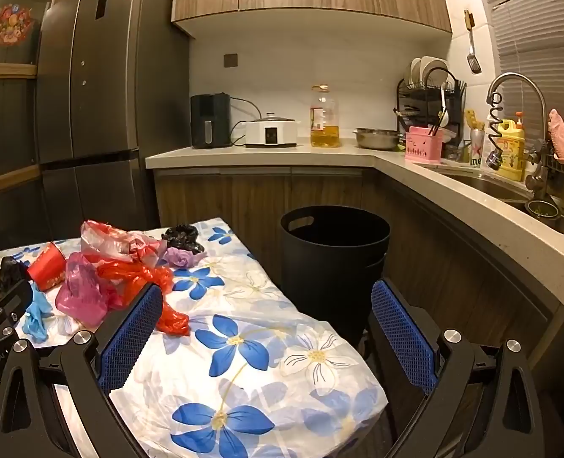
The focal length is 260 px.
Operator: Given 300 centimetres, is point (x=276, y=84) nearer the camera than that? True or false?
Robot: True
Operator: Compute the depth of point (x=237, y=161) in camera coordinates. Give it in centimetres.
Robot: Approximately 99.6 centimetres
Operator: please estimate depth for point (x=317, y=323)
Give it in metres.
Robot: Approximately 0.352 metres
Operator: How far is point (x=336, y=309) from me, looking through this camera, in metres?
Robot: Approximately 0.459 metres
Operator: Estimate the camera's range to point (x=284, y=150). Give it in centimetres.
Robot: Approximately 104.5 centimetres
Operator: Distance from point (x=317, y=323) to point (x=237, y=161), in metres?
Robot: Approximately 0.795 metres
